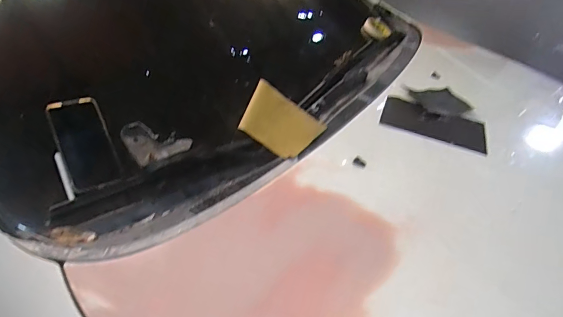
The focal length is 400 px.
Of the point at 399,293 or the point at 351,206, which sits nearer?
the point at 399,293

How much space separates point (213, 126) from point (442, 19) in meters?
2.192

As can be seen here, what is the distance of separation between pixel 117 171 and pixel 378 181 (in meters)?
0.445

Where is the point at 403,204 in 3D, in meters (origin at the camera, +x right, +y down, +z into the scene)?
(0.205, 0.077, 0.680)

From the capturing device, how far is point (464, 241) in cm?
64.9

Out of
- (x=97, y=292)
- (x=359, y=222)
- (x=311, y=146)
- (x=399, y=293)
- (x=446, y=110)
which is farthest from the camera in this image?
(x=446, y=110)

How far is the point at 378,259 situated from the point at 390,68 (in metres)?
0.718

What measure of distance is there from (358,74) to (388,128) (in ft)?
0.982

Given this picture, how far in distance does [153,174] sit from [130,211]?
0.237ft

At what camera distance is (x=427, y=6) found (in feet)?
8.146

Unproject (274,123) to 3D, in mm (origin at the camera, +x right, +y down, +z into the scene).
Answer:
(-14, -72, 819)

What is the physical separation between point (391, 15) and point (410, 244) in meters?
1.225

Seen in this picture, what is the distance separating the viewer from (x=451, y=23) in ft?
8.296

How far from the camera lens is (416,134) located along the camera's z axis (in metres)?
0.842

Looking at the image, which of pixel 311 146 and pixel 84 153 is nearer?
pixel 84 153

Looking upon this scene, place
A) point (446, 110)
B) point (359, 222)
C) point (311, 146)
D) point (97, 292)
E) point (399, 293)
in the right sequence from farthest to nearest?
point (446, 110) > point (311, 146) > point (359, 222) > point (399, 293) > point (97, 292)

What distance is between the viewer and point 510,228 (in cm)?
67.2

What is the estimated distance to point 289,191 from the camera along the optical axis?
68.1 cm

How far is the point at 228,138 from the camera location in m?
0.821

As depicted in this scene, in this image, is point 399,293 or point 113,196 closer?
point 399,293

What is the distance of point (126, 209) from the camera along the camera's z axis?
2.101 feet

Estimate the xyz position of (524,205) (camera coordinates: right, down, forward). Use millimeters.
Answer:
(421, 82, 697)

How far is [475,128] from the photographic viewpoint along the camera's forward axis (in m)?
0.920
